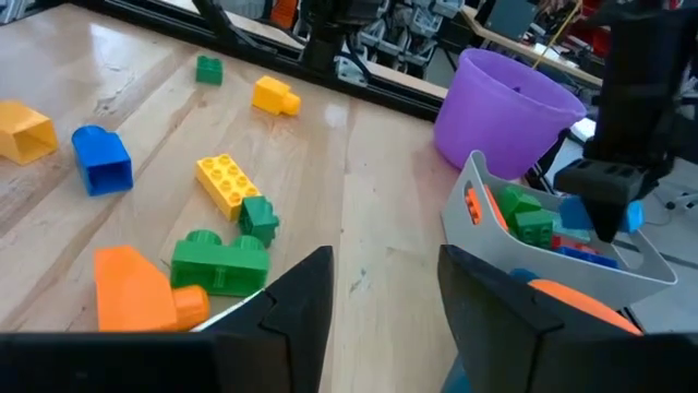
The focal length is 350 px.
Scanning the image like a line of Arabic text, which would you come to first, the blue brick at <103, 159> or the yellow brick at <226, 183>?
the yellow brick

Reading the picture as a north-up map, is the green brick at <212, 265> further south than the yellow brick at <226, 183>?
yes

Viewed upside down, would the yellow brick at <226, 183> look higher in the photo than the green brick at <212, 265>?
no

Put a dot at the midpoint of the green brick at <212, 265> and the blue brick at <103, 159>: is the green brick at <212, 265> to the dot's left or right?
right

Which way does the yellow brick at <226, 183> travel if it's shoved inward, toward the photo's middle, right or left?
right

